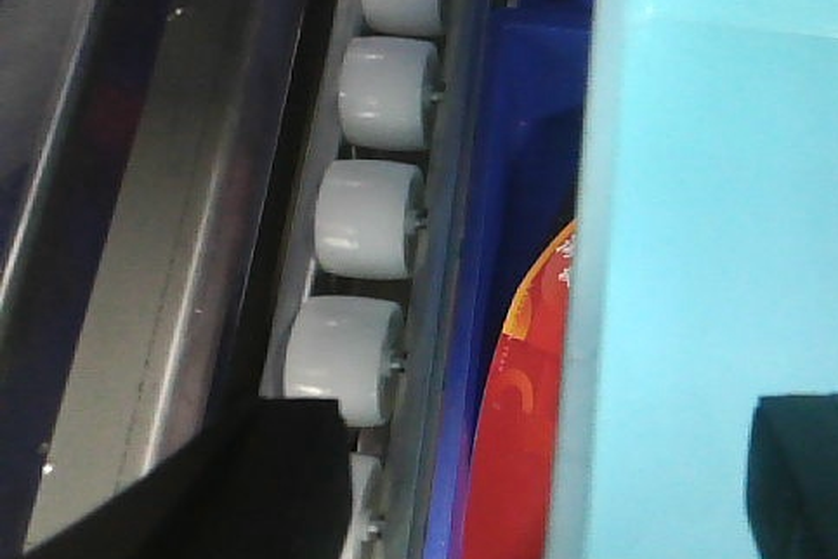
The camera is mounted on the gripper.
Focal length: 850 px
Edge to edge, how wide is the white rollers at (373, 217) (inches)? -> Something like 1.2 in.
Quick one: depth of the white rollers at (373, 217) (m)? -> I'd say 0.233 m.
